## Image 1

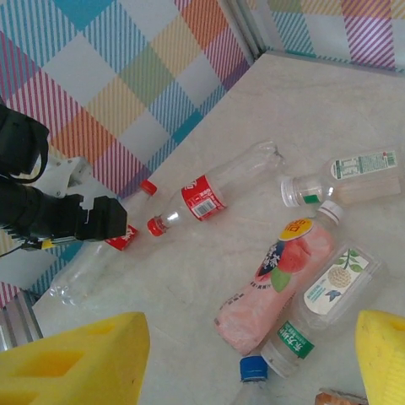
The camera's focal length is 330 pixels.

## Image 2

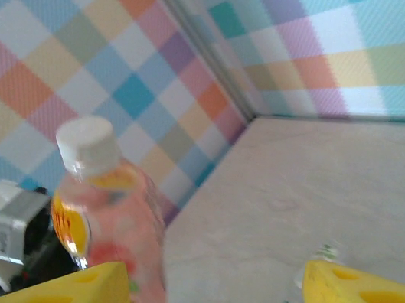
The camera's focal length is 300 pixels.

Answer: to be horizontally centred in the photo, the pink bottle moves right.
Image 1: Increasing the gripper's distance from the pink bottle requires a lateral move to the left.
